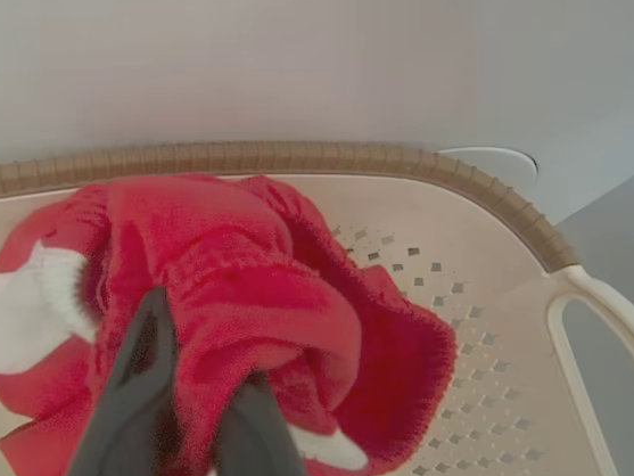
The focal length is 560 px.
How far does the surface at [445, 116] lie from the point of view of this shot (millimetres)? 282
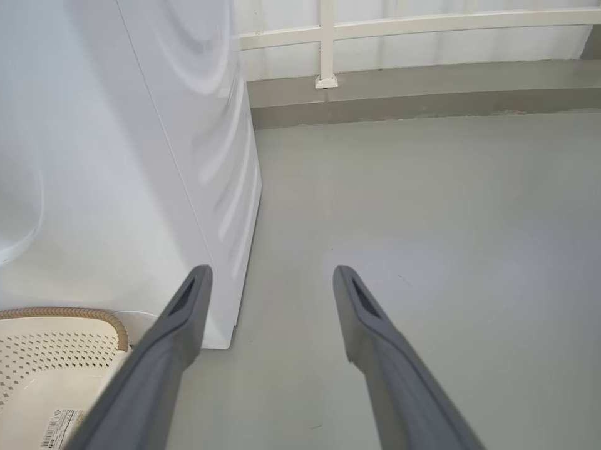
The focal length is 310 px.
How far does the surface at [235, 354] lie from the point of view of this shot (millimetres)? 472
